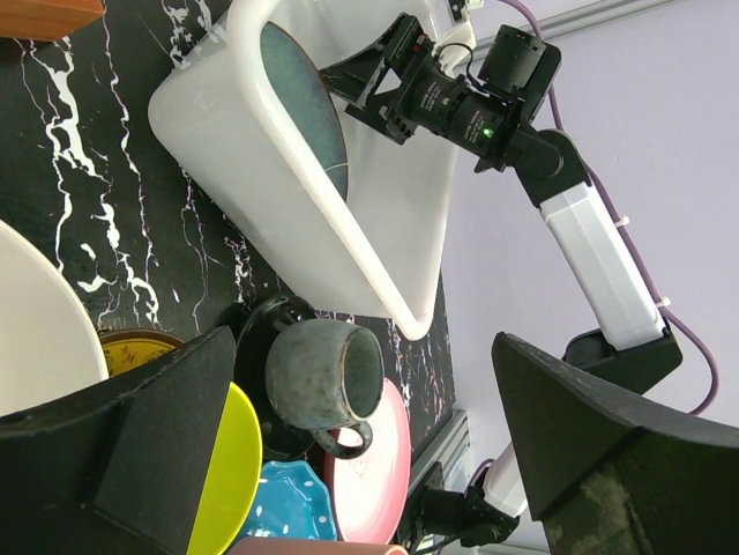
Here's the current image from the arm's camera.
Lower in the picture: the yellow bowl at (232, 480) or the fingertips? The yellow bowl at (232, 480)
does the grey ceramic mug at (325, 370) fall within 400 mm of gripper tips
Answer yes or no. Yes
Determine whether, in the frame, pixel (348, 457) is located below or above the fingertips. Below
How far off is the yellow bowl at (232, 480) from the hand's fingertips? About 22 cm
